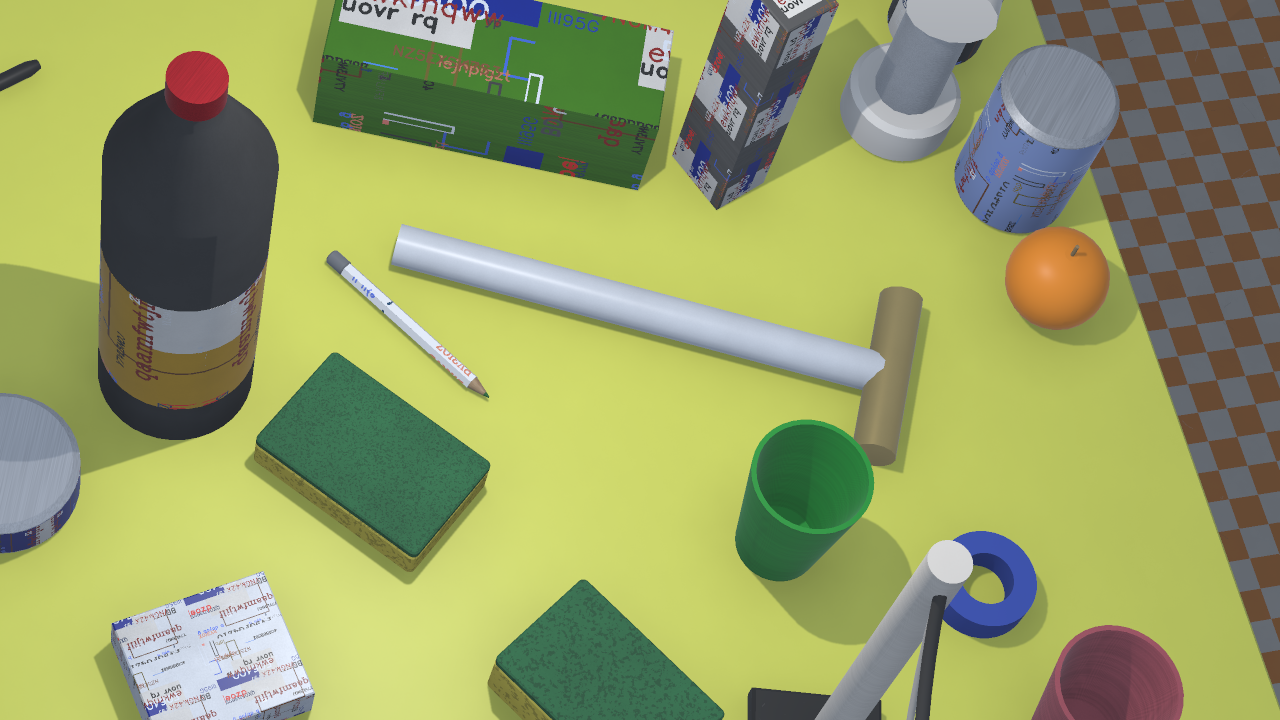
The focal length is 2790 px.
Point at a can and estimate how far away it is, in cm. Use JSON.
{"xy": [1036, 138], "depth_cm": 166.1}
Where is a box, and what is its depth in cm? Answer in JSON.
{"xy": [214, 657], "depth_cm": 150.3}
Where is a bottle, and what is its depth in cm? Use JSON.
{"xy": [183, 252], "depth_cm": 139.8}
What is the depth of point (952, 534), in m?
1.65
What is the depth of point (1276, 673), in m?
2.53
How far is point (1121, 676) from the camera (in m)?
1.58
